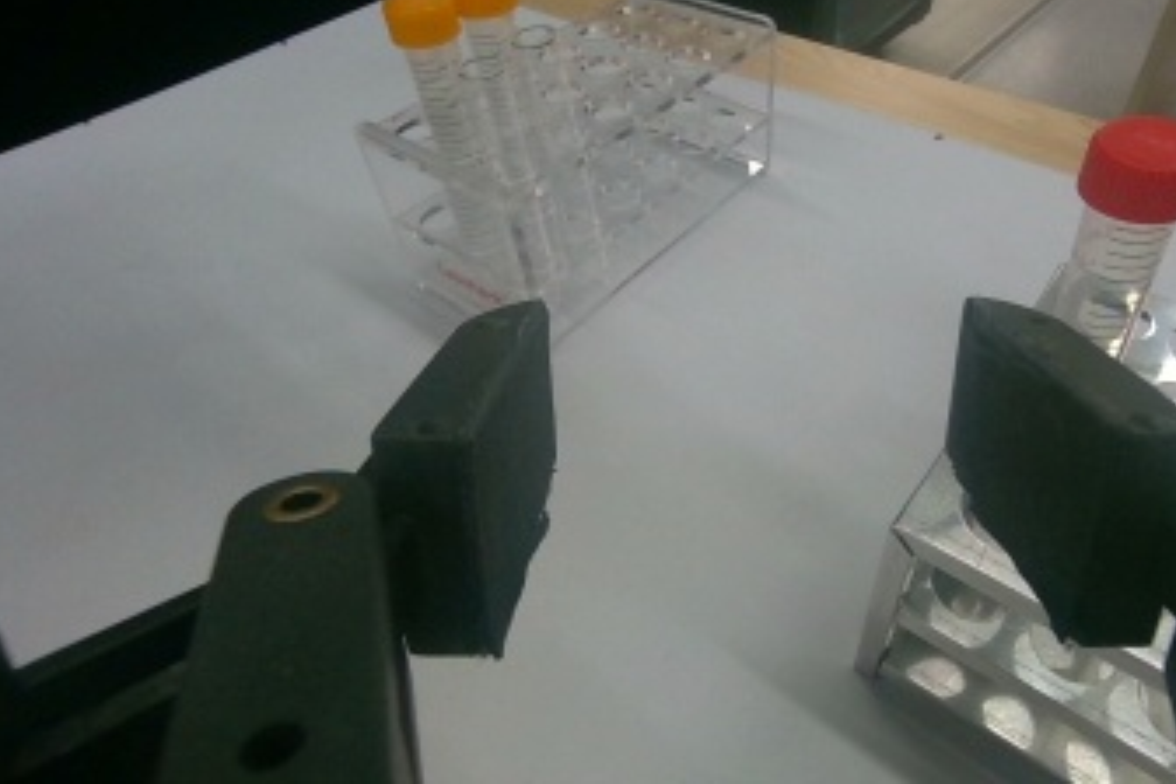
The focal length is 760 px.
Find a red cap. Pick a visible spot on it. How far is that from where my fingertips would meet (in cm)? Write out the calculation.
Where the fingertips would meet: at (759, 407), depth ≈ 11.2 cm
Red cap: at (1149, 155), depth ≈ 13.5 cm
Forward = object depth − fingertip depth = 13.5 − 11.2 = 2.3 cm
Right of the fingertips ≈ 7.1 cm
Down from the fingertips ≈ -4.4 cm
Distance = √(forward² + right² + down²) = √(2.3² + 7.1² + (-4.4)²) = 8.7 cm
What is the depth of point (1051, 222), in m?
0.338
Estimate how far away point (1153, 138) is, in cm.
13.8
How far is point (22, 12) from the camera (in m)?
0.680
